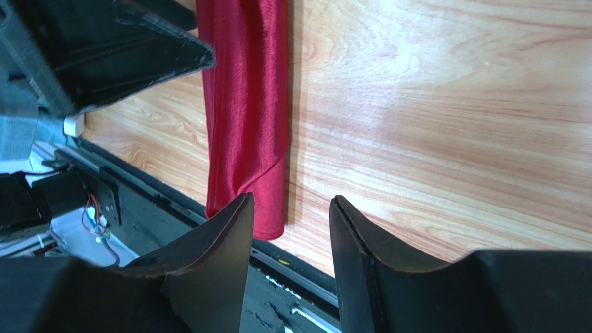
<question>What's the extra depth of point (447, 49) beyond point (520, 311)?</question>
<answer>12.1 centimeters</answer>
<question>What's the extra depth of point (310, 114) beyond point (75, 19)?</question>
<answer>6.7 centimeters</answer>
<question>What's the extra depth of point (380, 235) beyond point (83, 264)?</question>
<answer>5.7 centimeters</answer>
<question>How far does the camera sit from point (534, 303)?</question>
<answer>3.1 centimeters</answer>
<question>Give me the direct distance from point (83, 264) to point (310, 114).</question>
<answer>18.6 centimeters</answer>
<question>What's the as-the-crow-flies distance from point (520, 311) to point (534, 303)?</question>
<answer>0.2 centimeters</answer>
<question>What is the distance between point (447, 49) and point (75, 19), measured point to point?</question>
<answer>17.7 centimeters</answer>
